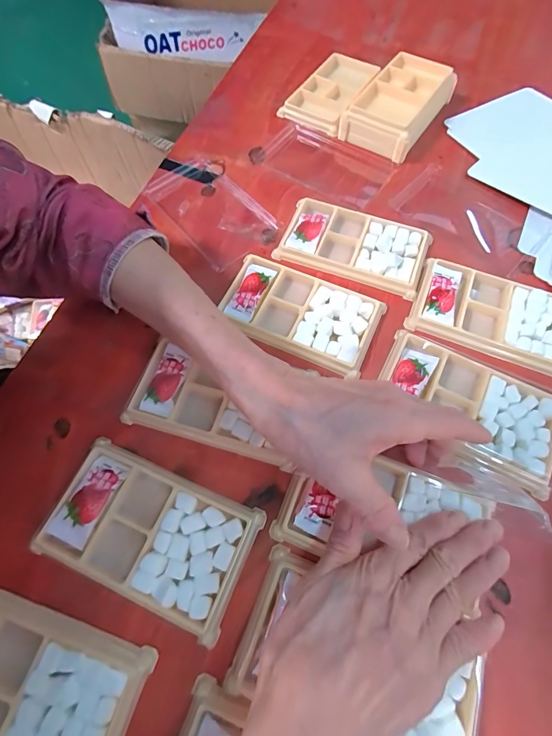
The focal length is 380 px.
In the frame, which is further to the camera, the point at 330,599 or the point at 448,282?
the point at 448,282

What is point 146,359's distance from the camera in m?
0.32

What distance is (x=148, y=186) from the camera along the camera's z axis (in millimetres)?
396

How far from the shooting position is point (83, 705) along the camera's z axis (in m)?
0.23

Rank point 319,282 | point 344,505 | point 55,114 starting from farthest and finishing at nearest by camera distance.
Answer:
point 55,114 → point 319,282 → point 344,505

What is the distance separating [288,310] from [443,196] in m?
0.22

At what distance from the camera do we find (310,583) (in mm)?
221

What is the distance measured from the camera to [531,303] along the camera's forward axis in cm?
31.7

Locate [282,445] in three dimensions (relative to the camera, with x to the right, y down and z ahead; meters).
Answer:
(0.004, 0.041, 0.209)

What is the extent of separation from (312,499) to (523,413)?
0.558ft

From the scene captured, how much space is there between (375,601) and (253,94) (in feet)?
1.77

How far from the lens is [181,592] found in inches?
9.74

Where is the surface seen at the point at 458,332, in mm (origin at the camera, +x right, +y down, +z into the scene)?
(152, -31, 311)

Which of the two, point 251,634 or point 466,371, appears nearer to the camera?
point 251,634

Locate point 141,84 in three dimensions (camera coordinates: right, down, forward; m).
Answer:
(-0.446, -0.945, 1.202)

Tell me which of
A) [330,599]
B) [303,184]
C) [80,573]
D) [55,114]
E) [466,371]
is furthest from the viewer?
[55,114]

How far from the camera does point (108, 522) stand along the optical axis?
0.878 feet

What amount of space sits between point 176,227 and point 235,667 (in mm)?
355

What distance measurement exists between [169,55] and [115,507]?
1.41 metres

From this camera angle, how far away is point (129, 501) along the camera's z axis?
0.896 ft

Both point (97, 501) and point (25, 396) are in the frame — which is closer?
point (97, 501)

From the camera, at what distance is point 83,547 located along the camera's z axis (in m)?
0.26

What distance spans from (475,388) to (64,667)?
0.33 metres
